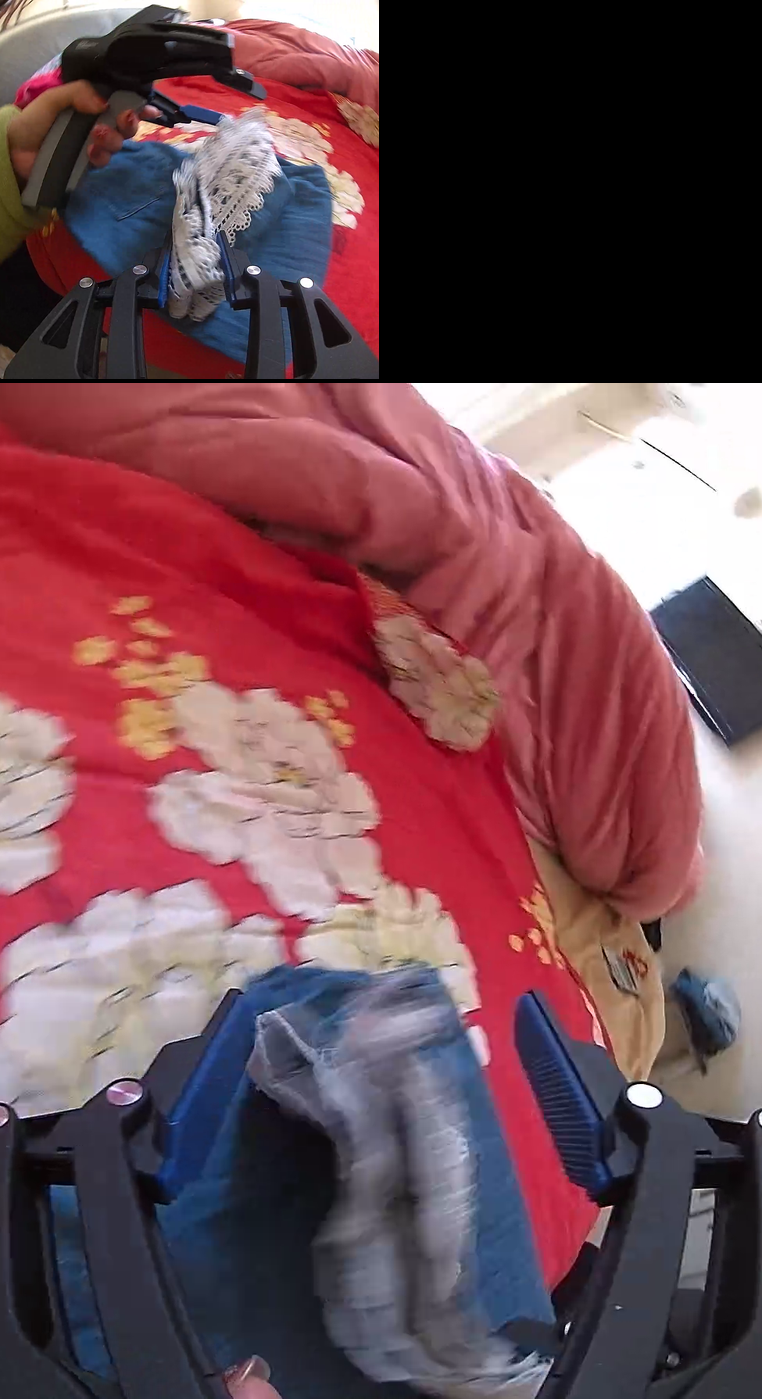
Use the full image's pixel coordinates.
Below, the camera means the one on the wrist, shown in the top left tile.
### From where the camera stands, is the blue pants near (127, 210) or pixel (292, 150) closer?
blue pants near (127, 210)

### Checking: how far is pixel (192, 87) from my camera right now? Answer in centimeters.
49.0

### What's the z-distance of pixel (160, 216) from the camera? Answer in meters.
0.172

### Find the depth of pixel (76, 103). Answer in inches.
3.6

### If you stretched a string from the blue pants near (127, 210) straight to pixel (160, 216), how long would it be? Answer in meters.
0.041

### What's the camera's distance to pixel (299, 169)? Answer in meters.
0.201

